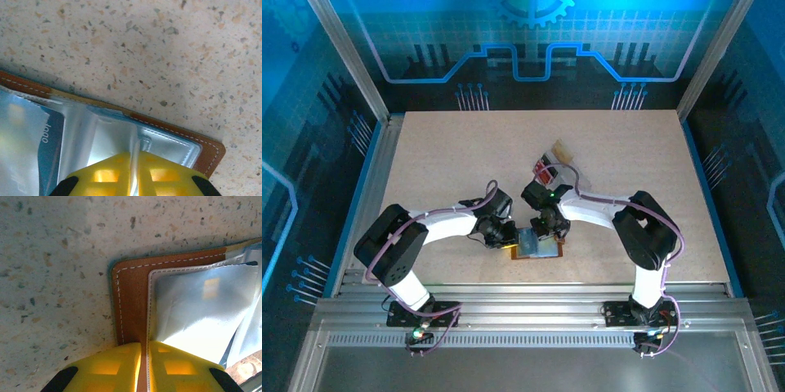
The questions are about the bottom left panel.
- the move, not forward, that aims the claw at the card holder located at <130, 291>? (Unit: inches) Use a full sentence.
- Pointing the fingers straight at the card holder located at <130, 291> calls for a shift of 0.2 inches left and 1.4 inches up.
